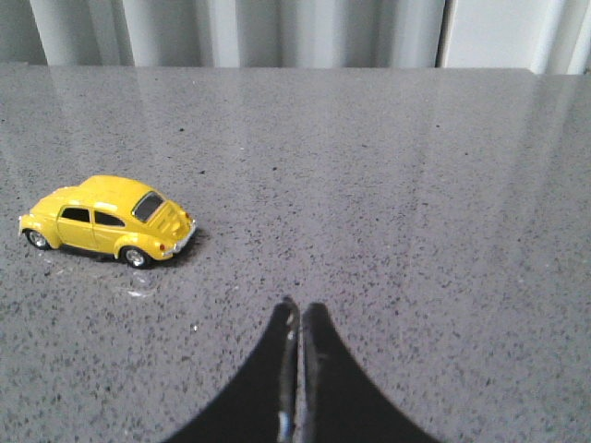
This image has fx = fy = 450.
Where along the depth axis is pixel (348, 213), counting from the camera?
32.2 cm
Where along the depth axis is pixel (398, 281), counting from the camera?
26.4 cm
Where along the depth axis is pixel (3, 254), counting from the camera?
28.7 cm
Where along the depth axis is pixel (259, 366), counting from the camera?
8.2 cm
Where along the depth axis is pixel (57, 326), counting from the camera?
23.7 cm
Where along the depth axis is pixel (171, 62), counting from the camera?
63.9 cm
